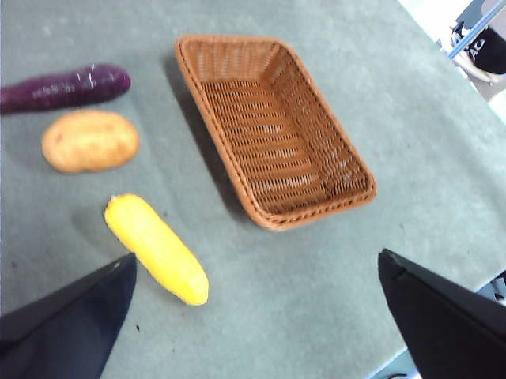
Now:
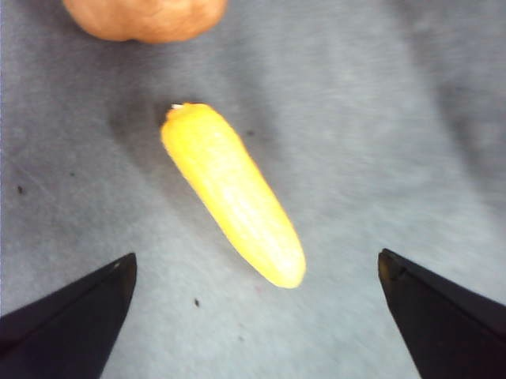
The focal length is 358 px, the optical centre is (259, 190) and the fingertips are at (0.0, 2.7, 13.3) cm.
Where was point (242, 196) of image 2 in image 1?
[159, 240]
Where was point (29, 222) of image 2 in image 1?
[20, 284]
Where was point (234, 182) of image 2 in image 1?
[152, 233]
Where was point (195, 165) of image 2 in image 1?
[126, 227]
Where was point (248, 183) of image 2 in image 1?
[162, 233]
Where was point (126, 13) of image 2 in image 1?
[80, 153]
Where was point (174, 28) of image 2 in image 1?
[109, 158]
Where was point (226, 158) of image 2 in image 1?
[146, 219]
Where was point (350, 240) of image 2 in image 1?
[245, 274]
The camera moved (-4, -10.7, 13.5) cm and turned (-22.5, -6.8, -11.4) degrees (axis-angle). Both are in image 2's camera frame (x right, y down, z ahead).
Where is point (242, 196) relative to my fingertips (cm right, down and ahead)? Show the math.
Match in image 1: (159, 240)
Lens distortion: small
Corrected for the turn = (159, 240) rotated by (22.5, 6.8, 11.4) degrees = (208, 81)
Shift in y = 81 - 196 = -115 px
Pixels from centre = 81 - 190 = -109 px
Depth = (focal length * move down - pixels from centre * move ahead) / shift = (358 * (-10.7) - (-109) * 13.5) / (-115) = (-3830.6 - (-1471.5)) / (-115) = -2359.1 / (-115) = 20.5 cm
Right of the camera = (x - centre x) * depth / focal length = (242 - 259) * 20.5 / 358 = -1.0 cm
Down from the camera = (y - centre y) * depth / focal length = (196 - 190) * 20.5 / 358 = 0.3 cm
Offset = (right, down, depth) - fingertips = (-1.0, 0.3, 20.5) - (0.0, 2.7, 13.3) = (-1.0, -2.4, 7.2) cm
Between the fingers? no
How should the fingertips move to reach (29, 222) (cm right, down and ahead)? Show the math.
Match in image 1: (20, 284)
Lens distortion: small
Corrected for the turn = (20, 284) rotated by (22.5, 6.8, 11.4) degrees = (78, 99)
Shift in y = 99 - 222 = -123 px
Pixels from centre = 99 - 190 = -91 px
Depth = (focal length * move down - pixels from centre * move ahead) / shift = (358 * (-10.7) - (-91) * 13.5) / (-123) = (-3830.6 - (-1228.5)) / (-123) = -2602.1 / (-123) = 21.2 cm
Right of the camera: about -13.5 cm
Down from the camera: about 1.9 cm
Offset = (right, down, depth) - fingertips = (-13.5, 1.9, 21.2) - (0.0, 2.7, 13.3) = (-13.5, -0.8, 7.9) cm
Between the fingers? no
